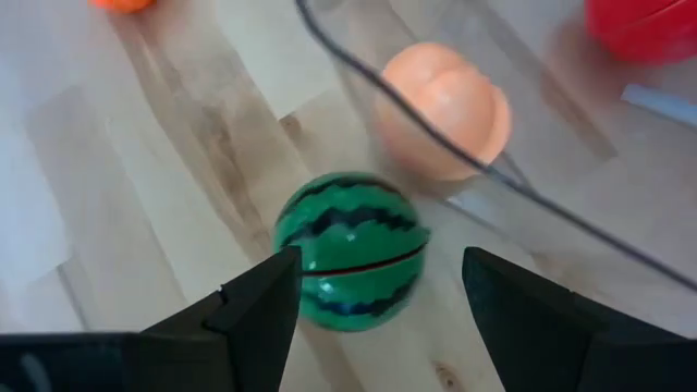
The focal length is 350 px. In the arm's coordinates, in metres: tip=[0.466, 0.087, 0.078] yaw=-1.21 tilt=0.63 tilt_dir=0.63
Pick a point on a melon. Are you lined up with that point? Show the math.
Melon: at (351, 249)
Where the gripper would land if it went straight down: (387, 263)
Error right in the image: about -0.011 m
Error up in the image: about 0.004 m
Image right, in the arm's axes = (cos(yaw), sin(yaw)) = (cos(-1.21), sin(-1.21)) = (0.353, -0.936)
Image up, in the arm's axes = (-sin(yaw), cos(yaw)) = (0.936, 0.353)
Move = error right * image right + error up * image up = -0.011 * (0.353, -0.936) + 0.004 * (0.936, 0.353) = (0.000, 0.012) m
Target = tip + move = (0.466, 0.087) + (0.000, 0.012) = (0.466, 0.099) m
Distance to move = sqrt(0.000^2 + 0.012^2) = 0.012 m
Lined up (within 0.02 m)? 0.012 < 0.02, so yes
